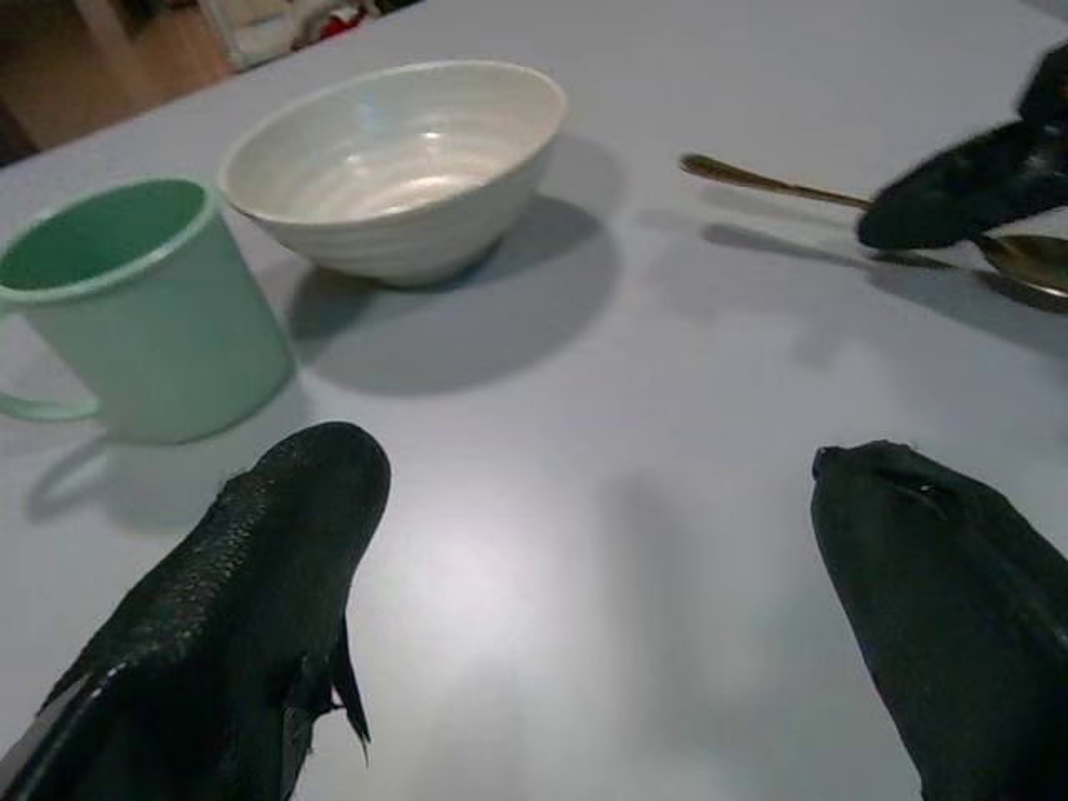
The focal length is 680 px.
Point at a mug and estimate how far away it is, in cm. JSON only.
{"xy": [130, 279], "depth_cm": 22.2}
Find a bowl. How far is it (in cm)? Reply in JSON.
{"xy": [391, 176], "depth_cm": 36.4}
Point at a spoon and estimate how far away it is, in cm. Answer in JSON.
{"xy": [1032, 259], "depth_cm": 24.4}
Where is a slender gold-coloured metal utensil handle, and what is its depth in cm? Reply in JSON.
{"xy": [698, 166], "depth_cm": 31.8}
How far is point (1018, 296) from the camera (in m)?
0.257
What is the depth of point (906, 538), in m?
0.077
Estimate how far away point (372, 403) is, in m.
0.278
